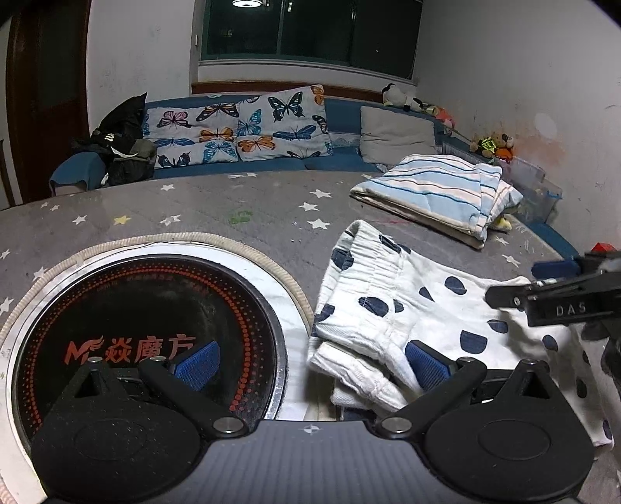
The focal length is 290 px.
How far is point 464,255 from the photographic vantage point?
31.5 centimetres

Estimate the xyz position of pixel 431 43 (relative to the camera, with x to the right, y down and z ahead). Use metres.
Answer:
(1.069, -2.097, 1.865)

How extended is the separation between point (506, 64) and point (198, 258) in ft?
7.309

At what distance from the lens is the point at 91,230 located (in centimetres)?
28.1

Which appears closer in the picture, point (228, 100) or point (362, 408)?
point (362, 408)

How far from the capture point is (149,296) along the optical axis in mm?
218

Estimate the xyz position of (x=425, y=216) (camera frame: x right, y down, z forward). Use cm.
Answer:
(14.1, -7.1, 34.8)

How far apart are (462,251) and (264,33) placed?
2.527m

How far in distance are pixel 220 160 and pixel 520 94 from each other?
191.6cm

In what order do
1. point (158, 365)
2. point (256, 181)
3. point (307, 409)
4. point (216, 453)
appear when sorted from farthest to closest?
point (256, 181), point (307, 409), point (158, 365), point (216, 453)

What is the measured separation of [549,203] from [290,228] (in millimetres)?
1627

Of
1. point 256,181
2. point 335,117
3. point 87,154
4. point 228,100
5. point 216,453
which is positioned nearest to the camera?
point 216,453

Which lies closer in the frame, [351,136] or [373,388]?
[373,388]

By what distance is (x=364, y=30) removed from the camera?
1920 mm

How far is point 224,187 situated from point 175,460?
1.314 ft

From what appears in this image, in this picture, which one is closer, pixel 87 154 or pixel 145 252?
pixel 145 252

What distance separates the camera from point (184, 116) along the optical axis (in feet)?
4.517

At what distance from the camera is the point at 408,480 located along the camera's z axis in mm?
42

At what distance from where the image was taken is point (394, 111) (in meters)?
1.701

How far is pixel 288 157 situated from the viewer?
5.111ft

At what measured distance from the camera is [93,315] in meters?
0.191

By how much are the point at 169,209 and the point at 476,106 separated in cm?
222.7

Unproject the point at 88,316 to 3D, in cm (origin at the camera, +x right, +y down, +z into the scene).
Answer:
(-19.2, 3.7, 18.9)
